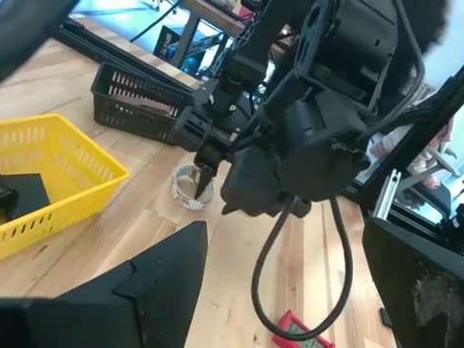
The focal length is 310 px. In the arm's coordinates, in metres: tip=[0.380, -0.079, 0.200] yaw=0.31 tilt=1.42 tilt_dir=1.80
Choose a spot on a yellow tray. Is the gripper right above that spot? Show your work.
Yellow tray: pixel (39, 144)
Spot straight below the gripper: below the picture
Gap right in the picture ≈ -0.186 m
Gap up in the picture ≈ 0.216 m
Picture right, in the arm's axes = (cos(yaw), sin(yaw)) = (cos(0.31), sin(0.31)) = (0.952, 0.305)
Picture up, in the arm's axes = (-sin(yaw), cos(yaw)) = (-0.305, 0.952)
Move = gap right × picture right + gap up × picture up = -0.186 × (0.952, 0.305) + 0.216 × (-0.305, 0.952) = (-0.243, 0.149) m
Target = tip + move = (0.380, -0.079) + (-0.243, 0.149) = (0.137, 0.070) m
Distance to move = √((-0.243)² + 0.149²) = 0.285 m
Lined up (within 0.02 m)? 0.285 ≥ 0.02, so no
